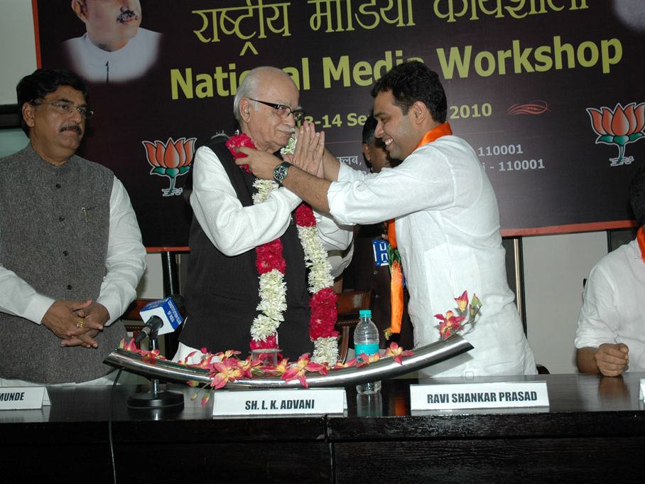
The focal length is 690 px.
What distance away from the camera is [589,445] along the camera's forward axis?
1608mm

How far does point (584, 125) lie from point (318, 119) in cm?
154

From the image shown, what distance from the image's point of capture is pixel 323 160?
2940 millimetres

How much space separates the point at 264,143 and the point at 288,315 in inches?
25.6

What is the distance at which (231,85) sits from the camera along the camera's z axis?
4.21 meters

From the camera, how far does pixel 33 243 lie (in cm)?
282

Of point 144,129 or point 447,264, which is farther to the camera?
point 144,129

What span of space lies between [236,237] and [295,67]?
2176 mm

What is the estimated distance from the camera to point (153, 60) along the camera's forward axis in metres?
4.34

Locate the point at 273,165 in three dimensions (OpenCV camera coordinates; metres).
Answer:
(-0.17, -0.27, 2.41)

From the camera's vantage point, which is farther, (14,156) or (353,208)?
(14,156)

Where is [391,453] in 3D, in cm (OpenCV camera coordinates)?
(17, 51, 166)

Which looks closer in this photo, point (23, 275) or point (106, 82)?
point (23, 275)

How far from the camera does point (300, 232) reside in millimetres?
2621

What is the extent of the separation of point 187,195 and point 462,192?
99cm

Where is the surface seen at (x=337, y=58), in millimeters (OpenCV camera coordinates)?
(92, -1096, 4144)

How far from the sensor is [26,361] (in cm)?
274

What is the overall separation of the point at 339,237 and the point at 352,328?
114 centimetres

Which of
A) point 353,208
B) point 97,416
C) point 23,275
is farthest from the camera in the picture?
point 23,275

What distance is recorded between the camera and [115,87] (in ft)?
14.4

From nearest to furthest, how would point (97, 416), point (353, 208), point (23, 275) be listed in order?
point (97, 416), point (353, 208), point (23, 275)

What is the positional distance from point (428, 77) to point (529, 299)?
2.30 metres

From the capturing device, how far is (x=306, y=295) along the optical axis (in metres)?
2.56
